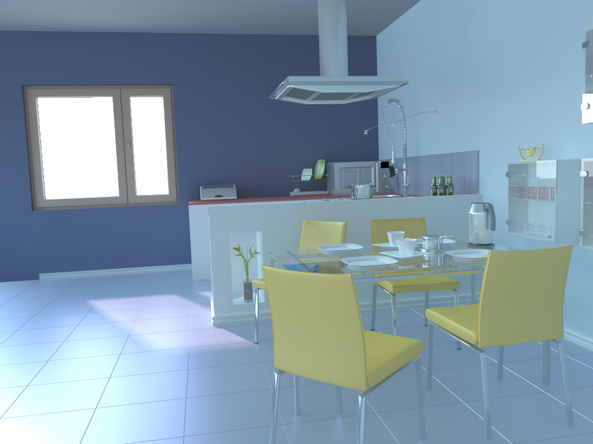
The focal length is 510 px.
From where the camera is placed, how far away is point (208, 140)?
5498 millimetres

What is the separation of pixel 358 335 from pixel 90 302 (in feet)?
10.8

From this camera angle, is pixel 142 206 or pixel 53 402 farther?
pixel 142 206

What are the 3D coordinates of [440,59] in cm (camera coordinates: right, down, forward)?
(120, -135, 427)

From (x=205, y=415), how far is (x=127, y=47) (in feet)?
14.0

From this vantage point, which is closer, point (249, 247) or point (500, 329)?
point (500, 329)

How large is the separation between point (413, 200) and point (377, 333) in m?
1.86

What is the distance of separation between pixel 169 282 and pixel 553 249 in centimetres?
379

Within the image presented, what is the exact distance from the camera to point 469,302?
12.4 ft

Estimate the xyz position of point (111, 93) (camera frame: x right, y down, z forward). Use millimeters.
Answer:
(-1915, -1328, 5317)

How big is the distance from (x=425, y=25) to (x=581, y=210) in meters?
2.59

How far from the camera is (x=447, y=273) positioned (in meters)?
2.19

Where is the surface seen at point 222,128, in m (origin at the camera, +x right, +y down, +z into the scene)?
(-0.80, -1.01, 5.51)

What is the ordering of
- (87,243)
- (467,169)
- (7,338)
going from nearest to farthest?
(7,338)
(467,169)
(87,243)

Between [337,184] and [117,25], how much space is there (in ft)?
8.82

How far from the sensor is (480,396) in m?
2.23

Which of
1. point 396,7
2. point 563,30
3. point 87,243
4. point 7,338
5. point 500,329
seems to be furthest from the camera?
point 87,243

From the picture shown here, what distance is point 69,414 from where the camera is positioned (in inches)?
86.9

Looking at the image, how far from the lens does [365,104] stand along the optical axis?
19.0 ft

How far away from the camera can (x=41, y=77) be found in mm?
5145

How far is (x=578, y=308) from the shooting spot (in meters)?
2.84

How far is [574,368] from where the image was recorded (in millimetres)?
2507

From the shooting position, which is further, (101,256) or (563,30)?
(101,256)
